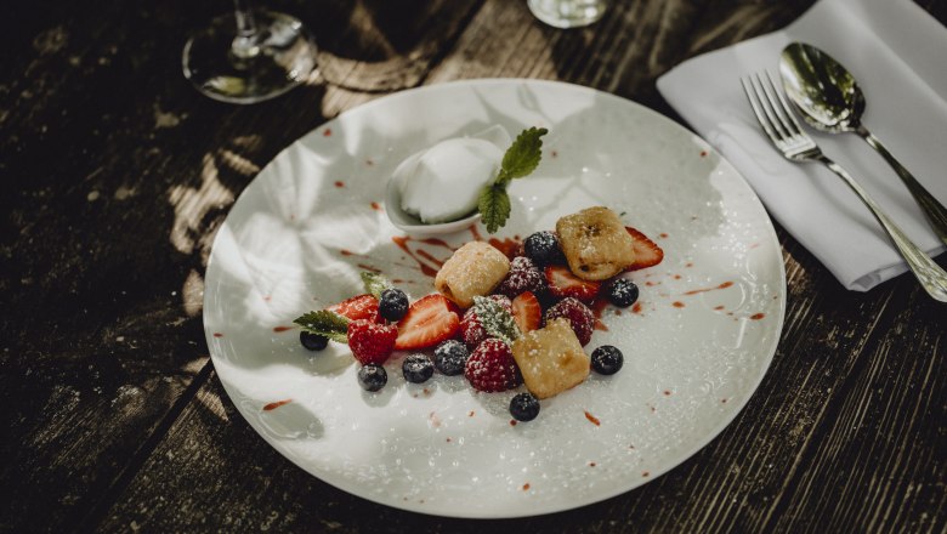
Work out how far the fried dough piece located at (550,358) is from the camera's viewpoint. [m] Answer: The camera is 0.522 metres from the fried dough piece located at (550,358).
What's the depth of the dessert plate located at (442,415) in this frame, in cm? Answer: I'd estimate 53.1 centimetres.
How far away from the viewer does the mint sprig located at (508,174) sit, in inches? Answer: Around 23.5 inches.
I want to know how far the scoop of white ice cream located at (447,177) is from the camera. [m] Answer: Around 0.599 metres.
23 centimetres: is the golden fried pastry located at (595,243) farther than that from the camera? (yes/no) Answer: Yes
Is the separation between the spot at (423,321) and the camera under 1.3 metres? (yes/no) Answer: Yes
